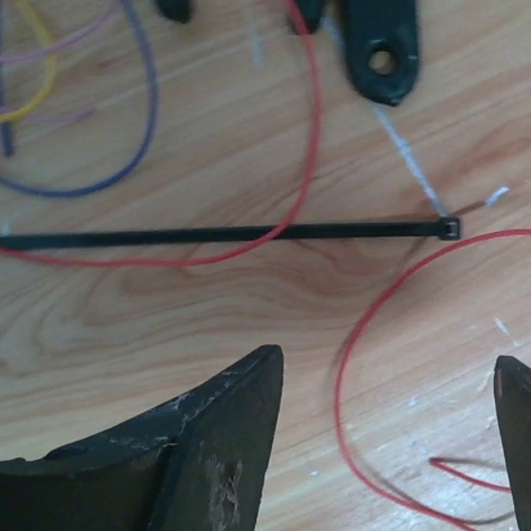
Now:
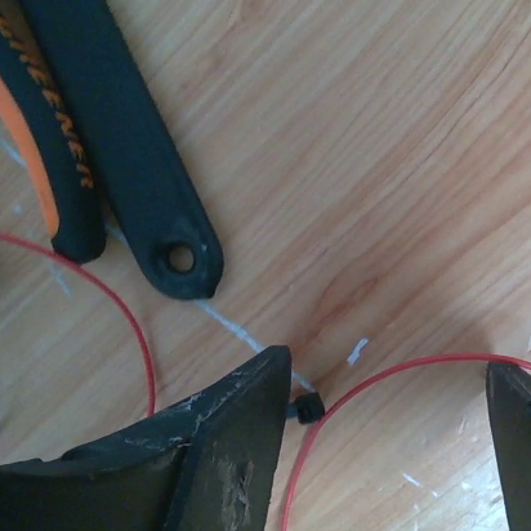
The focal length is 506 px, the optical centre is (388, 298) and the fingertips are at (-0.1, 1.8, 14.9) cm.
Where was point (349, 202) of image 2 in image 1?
out of view
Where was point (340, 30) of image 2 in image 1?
out of view
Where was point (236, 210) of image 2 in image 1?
[441, 40]
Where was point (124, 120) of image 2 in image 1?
out of view
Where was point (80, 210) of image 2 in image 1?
out of view
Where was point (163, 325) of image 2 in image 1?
[337, 120]
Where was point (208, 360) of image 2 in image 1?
[366, 165]
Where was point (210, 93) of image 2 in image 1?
out of view
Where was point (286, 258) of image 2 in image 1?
[467, 96]
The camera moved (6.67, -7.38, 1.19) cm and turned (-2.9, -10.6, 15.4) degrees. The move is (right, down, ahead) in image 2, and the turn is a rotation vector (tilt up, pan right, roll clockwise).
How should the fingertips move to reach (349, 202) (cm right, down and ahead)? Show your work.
Match in image 1: out of view, so can't triangulate
Depth ≈ 14.4 cm
Right of the camera = (x - centre x) × depth / focal length = (349 - 388) × 14.4 / 506 = -1.1 cm
Down from the camera = (y - centre y) × depth / focal length = (202 - 298) × 14.4 / 506 = -2.7 cm
Offset = (right, down, depth) - fingertips = (-1.1, -2.7, 14.4) - (-0.1, 1.8, 14.9) = (-1.0, -4.5, -0.5) cm
Would the fingertips close on that exact spot? no
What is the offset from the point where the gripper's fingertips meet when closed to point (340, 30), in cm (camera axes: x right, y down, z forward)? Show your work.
Match in image 1: out of view, so can't triangulate
Depth ≈ 13.4 cm
Right of the camera = (x - centre x) × depth / focal length = (340 - 388) × 13.4 / 506 = -1.3 cm
Down from the camera = (y - centre y) × depth / focal length = (30 - 298) × 13.4 / 506 = -7.1 cm
Offset = (right, down, depth) - fingertips = (-1.3, -7.1, 13.4) - (-0.1, 1.8, 14.9) = (-1.2, -8.9, -1.5) cm
Would the fingertips close on that exact spot? no
